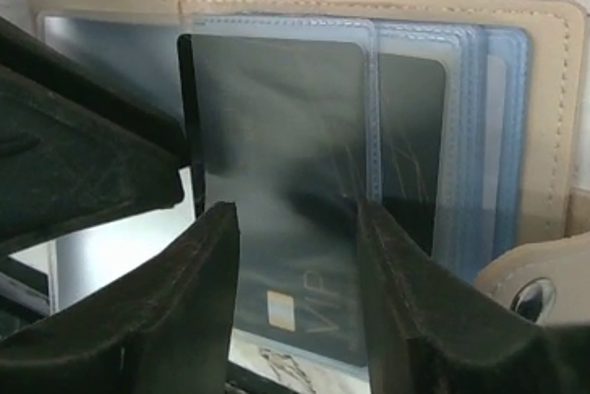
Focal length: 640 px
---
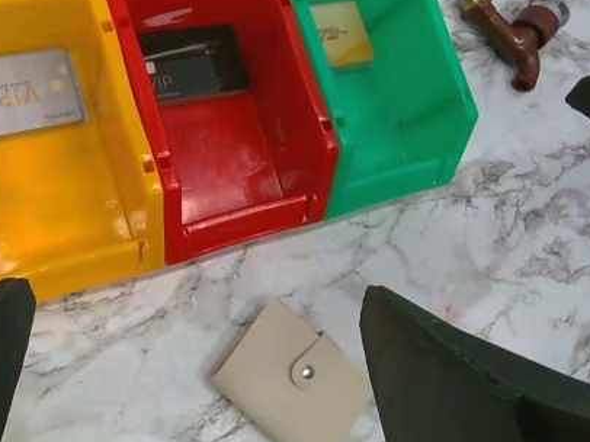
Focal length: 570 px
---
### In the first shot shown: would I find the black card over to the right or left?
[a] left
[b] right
b

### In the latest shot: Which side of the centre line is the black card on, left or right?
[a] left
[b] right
a

